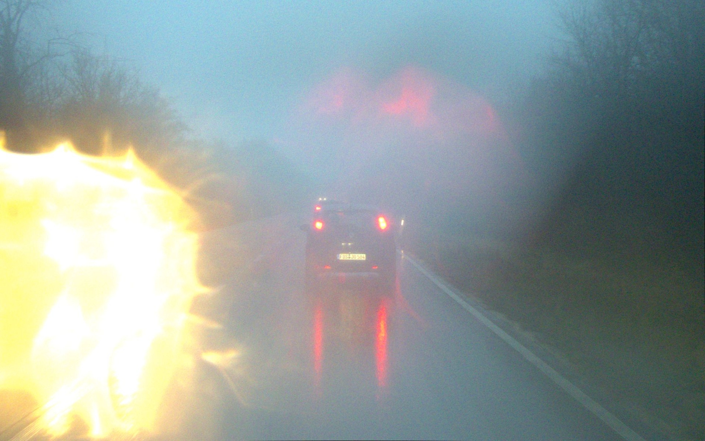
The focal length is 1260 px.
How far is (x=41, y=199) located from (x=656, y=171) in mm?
22229

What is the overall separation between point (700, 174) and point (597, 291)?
501 cm

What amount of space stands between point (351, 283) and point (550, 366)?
10442mm

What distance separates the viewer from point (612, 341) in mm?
12950

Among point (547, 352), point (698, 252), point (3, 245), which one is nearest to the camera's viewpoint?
point (547, 352)

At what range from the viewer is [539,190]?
134 feet

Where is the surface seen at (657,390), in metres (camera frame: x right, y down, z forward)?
(2.43, 1.37, 9.95)

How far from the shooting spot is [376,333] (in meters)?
22.1

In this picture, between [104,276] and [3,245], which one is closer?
[104,276]

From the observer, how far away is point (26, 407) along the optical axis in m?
9.16

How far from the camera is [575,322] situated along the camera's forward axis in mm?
15009

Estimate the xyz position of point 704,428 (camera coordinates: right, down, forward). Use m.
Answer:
(2.34, 1.39, 8.30)

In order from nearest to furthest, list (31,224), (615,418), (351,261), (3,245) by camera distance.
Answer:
(615,418) < (351,261) < (3,245) < (31,224)

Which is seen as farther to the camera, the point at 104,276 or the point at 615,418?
the point at 104,276

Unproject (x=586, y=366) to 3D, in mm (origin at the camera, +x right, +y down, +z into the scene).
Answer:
(2198, 1391, 11680)

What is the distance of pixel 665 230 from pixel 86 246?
12.5 meters

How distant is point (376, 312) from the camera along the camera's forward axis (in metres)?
22.0

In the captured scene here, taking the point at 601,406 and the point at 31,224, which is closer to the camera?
the point at 601,406

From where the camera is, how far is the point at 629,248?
3022 centimetres

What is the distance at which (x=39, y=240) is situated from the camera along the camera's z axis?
37816mm

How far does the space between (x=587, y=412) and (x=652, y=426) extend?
67cm

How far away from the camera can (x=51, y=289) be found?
73.2ft

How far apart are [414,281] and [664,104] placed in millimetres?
10120
